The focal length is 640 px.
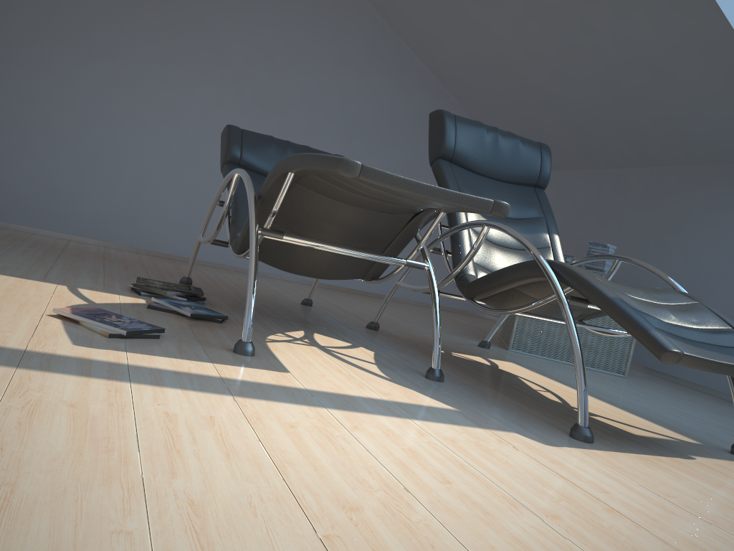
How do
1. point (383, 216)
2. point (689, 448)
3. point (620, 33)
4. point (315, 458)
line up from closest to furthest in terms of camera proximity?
point (315, 458), point (689, 448), point (383, 216), point (620, 33)

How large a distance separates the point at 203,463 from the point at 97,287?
2.01 metres

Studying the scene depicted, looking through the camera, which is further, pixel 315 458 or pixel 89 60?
pixel 89 60

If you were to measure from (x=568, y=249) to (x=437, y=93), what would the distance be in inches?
73.5

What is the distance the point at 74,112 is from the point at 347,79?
223 centimetres

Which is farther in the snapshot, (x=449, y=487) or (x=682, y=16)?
(x=682, y=16)

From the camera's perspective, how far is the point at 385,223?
265 cm

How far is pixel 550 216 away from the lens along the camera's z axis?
3.43 meters

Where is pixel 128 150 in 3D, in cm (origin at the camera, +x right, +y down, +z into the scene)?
(-186, -98, 497)

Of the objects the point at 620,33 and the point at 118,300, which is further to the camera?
the point at 620,33

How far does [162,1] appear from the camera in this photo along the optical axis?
4.93 meters

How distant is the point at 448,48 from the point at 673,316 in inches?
146

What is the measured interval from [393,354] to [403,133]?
340 centimetres

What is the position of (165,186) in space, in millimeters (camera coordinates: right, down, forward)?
(-1621, -717, 5107)

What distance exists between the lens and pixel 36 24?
4630 mm

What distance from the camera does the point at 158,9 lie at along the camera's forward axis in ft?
16.2

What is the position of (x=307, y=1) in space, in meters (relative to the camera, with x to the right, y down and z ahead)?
(-0.50, -2.31, 5.35)

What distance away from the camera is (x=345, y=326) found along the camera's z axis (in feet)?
11.3

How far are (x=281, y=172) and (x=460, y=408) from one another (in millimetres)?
1048

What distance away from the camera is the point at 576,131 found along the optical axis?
510 centimetres

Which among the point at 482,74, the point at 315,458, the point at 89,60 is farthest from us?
the point at 482,74

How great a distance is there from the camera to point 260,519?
99 centimetres

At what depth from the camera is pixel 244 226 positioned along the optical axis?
270 cm
